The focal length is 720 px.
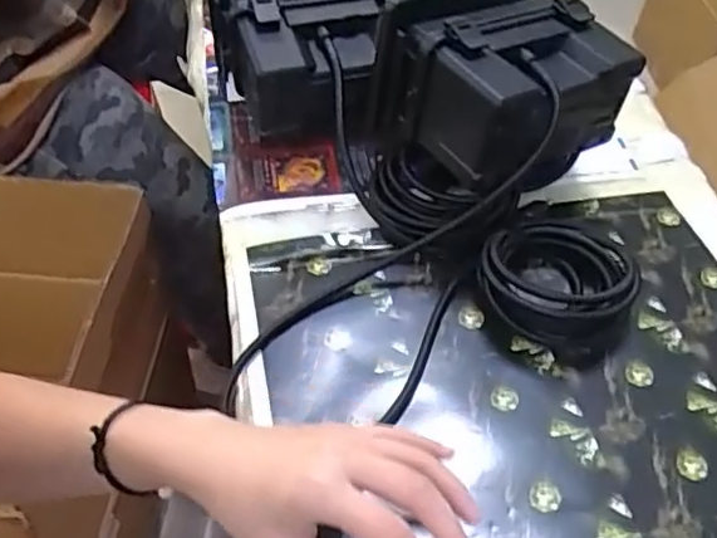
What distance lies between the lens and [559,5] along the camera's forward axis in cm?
56.8

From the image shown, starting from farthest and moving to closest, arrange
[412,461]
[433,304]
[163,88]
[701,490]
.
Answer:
[163,88], [433,304], [701,490], [412,461]

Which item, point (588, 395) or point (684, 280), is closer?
point (588, 395)

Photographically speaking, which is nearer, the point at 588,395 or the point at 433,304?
the point at 588,395

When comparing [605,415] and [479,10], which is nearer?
[605,415]

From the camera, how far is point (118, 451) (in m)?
0.401

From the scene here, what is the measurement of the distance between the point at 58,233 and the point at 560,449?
764 mm

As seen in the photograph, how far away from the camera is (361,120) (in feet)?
2.102

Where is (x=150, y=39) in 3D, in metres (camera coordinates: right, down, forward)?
(-0.322, -0.354, 1.116)

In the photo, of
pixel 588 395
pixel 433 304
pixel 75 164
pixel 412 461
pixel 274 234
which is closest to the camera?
pixel 412 461

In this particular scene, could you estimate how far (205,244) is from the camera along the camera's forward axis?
0.983 meters

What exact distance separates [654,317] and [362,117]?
0.974 feet

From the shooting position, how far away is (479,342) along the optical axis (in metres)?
0.521

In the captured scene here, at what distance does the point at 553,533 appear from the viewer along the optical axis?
1.399 feet

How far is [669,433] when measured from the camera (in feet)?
1.547

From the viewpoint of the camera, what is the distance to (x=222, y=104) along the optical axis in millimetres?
672

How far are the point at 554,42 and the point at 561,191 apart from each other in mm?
137

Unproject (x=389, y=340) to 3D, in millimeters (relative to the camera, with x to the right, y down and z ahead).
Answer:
(23, 51, 519)

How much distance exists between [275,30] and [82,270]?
1.854 ft

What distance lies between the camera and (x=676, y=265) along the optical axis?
570 millimetres

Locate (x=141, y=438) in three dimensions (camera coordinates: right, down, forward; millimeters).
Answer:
(-121, 94, 403)

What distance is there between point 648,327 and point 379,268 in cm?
20.7

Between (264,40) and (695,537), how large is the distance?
47.7 cm
